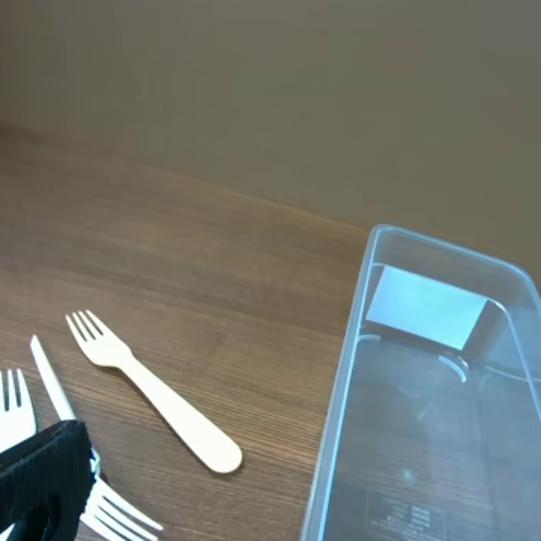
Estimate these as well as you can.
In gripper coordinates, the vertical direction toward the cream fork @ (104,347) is down.
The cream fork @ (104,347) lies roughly 28 centimetres from the fingertips.
